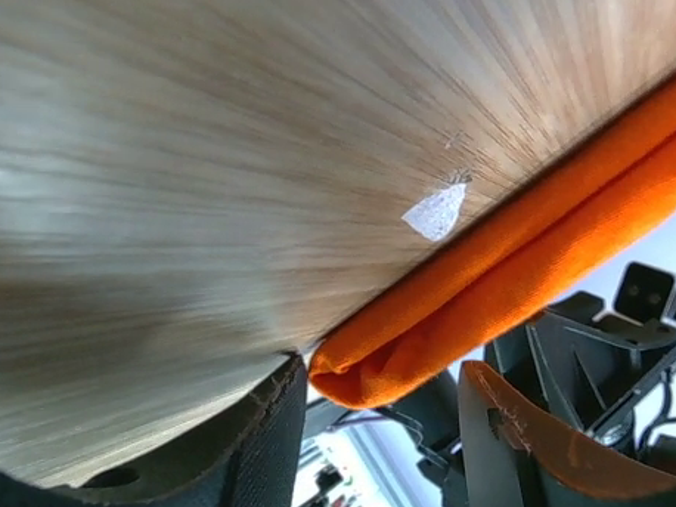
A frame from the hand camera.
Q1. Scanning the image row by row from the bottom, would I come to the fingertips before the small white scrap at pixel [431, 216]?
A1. Yes.

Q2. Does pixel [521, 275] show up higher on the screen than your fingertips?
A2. Yes.

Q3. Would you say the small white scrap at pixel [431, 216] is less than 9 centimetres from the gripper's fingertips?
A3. Yes.

